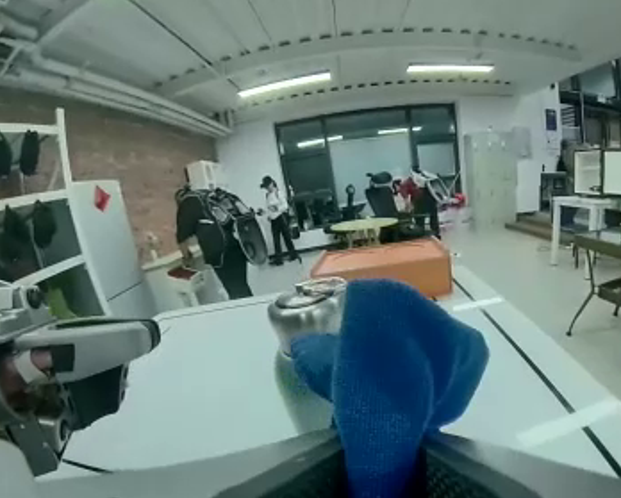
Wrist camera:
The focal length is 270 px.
Q: Which is the more faraway one, the cloth at column 388, row 381 or point column 493, row 238?
A: point column 493, row 238
Q: What distance separates point column 534, row 338 from the camera?
A: 0.24 metres
Q: So which is further, point column 509, row 415 or point column 364, row 166?
A: point column 364, row 166
Q: Is the separation between point column 484, row 186 and the camera under 2 metres? Yes or no?
A: no
